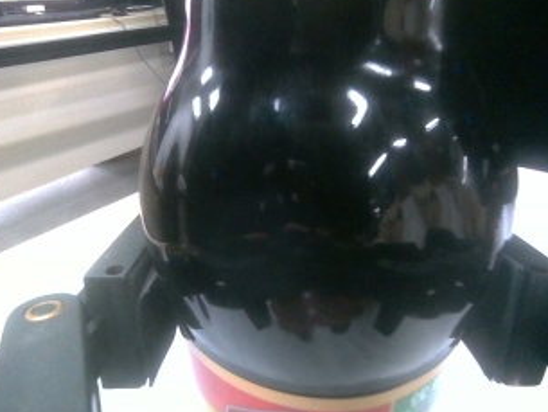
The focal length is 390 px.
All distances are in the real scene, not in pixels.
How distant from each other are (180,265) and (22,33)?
129.3 cm

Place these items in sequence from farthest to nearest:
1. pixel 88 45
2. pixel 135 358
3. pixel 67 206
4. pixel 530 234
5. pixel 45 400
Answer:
pixel 67 206 > pixel 88 45 > pixel 530 234 > pixel 135 358 > pixel 45 400

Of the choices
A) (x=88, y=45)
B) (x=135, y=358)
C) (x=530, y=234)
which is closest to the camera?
(x=135, y=358)

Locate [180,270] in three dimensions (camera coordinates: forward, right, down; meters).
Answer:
(0.064, -0.016, 0.011)

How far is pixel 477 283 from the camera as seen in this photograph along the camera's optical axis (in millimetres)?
63

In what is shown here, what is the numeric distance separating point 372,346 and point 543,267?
0.117 ft

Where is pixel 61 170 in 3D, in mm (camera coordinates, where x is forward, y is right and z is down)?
(1405, -777, -132)

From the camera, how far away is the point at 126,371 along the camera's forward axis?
75 mm

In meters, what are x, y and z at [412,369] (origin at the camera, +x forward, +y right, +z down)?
(0.068, 0.024, 0.028)

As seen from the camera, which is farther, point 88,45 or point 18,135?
point 18,135

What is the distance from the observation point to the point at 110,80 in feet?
4.70

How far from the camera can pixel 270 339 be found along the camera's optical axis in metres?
0.06

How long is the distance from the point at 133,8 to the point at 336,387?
1.76 m

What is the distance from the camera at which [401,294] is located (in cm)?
5.7

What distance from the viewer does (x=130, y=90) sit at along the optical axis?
59.67 inches

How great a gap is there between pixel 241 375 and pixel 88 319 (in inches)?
1.14

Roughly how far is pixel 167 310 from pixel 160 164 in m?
0.04

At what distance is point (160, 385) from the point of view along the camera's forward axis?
0.20 m

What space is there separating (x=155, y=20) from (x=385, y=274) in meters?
1.58

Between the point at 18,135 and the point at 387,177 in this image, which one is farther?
the point at 18,135

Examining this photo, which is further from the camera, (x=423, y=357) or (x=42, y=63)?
(x=42, y=63)

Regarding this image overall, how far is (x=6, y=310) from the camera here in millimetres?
279

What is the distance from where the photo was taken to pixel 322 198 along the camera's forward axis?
52 millimetres
